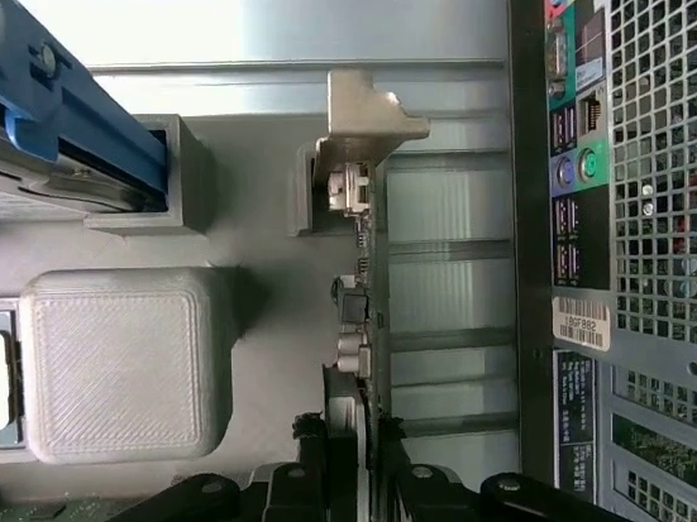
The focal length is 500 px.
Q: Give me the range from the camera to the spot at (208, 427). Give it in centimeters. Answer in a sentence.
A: The depth at the spot at (208, 427) is 7.1 cm.
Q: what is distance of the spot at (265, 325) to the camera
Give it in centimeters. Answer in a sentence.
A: The image puts the spot at (265, 325) at a depth of 21.1 cm.
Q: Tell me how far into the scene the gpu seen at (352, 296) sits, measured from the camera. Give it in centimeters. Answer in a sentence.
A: In camera coordinates, the gpu seen at (352, 296) has a depth of 14.2 cm.
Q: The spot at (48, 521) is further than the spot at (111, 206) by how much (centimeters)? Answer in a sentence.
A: The front-to-back separation from the spot at (111, 206) back to the spot at (48, 521) is 2.7 cm.
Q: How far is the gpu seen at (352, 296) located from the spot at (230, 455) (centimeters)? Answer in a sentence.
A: In the real scene, the gpu seen at (352, 296) and the spot at (230, 455) are separated by 11.2 cm, point to point.
